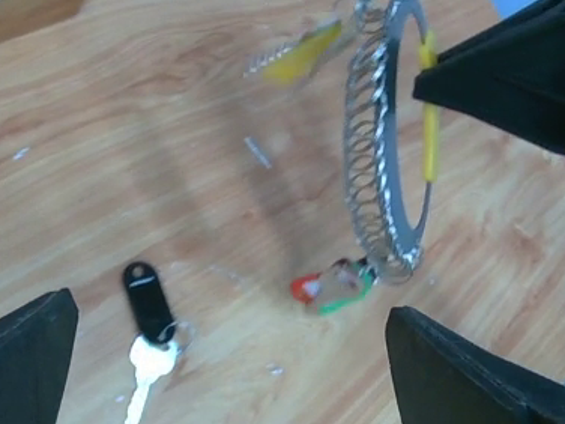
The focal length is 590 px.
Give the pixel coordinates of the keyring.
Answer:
[379, 154]

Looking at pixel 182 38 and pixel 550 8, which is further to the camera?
pixel 182 38

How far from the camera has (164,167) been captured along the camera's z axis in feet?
1.174

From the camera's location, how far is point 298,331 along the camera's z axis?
377mm

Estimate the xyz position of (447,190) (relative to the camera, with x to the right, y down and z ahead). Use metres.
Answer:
(0.136, -0.018, 0.505)

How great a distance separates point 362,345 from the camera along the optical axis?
0.404m

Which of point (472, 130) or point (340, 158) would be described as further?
point (472, 130)

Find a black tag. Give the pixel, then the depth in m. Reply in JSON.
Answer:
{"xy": [146, 325], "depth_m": 0.318}

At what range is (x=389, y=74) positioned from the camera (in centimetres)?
25.2

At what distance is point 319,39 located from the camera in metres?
0.300

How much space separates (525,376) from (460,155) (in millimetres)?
453

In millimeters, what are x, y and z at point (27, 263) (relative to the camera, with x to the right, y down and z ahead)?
(-133, 27, 294)

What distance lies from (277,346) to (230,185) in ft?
0.351

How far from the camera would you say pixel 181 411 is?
31.7 centimetres

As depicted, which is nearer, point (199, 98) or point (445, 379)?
point (445, 379)

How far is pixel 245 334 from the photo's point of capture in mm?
355

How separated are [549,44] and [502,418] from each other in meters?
0.222

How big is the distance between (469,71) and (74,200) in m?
0.215

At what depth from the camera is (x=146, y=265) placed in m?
0.329
